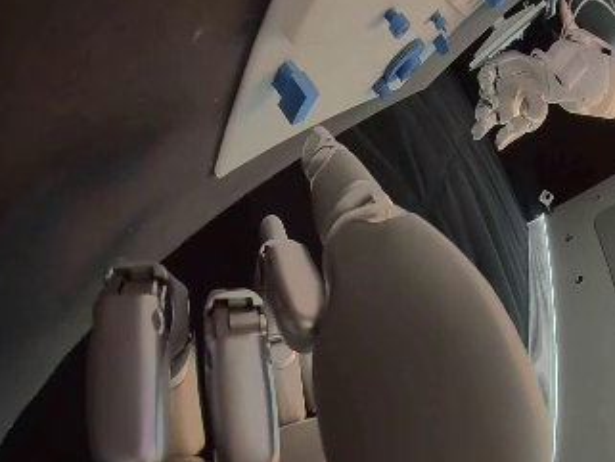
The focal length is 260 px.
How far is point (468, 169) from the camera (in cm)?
146.2
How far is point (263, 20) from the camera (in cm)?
10.3
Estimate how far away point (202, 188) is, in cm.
19.8
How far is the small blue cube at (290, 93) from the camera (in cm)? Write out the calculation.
Real size ≈ 2.2 cm
Opposite edges: (279, 102), (310, 79)
Size in the image = √((310 − 279)² + (102 − 79)²) = 39 px
Depth = focal length × real size / size in the image = 260 × 2.2 / 39 = 14.7 cm
